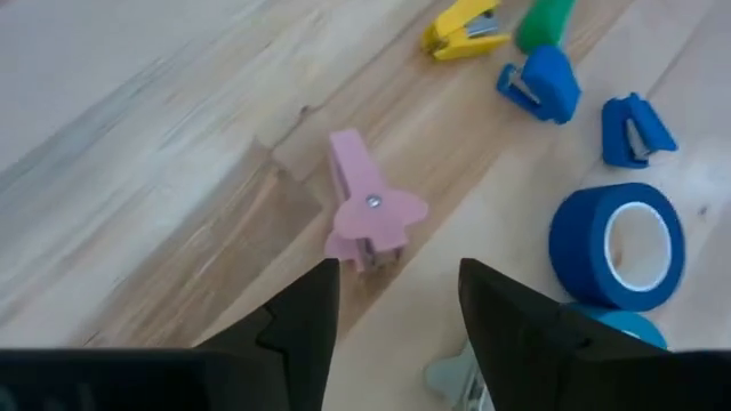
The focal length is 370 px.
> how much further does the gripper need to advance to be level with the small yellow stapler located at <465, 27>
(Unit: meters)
0.089 m along the approach axis.
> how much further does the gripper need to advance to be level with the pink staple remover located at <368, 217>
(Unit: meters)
0.022 m along the approach axis.
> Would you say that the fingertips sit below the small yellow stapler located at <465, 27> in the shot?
Yes.
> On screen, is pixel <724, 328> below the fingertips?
Yes.
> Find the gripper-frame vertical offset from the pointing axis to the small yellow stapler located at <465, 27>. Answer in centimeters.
The gripper should go 7.6 cm up.
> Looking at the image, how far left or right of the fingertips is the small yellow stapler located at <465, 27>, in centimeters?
Something like 3.4 cm to the right.
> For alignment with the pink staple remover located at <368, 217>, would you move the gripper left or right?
I'd say left.
